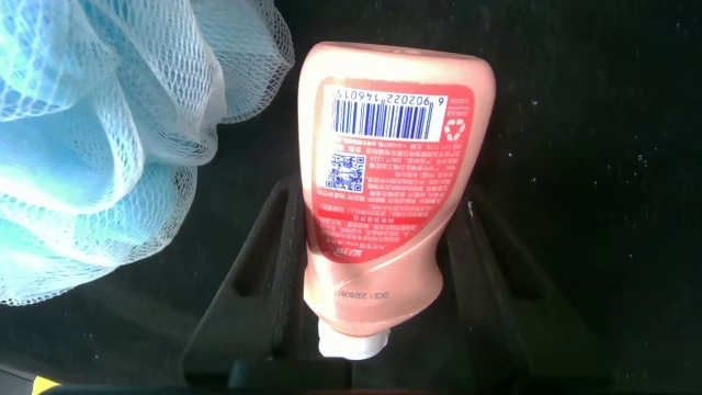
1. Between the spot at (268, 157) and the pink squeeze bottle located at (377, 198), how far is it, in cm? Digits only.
5.5
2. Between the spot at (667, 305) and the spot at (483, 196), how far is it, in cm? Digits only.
8.3
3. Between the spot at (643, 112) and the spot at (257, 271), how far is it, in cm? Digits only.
12.1
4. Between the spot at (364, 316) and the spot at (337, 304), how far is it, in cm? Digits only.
1.1
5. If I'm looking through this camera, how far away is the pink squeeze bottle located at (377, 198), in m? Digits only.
0.103
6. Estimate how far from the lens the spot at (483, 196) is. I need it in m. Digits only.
0.113
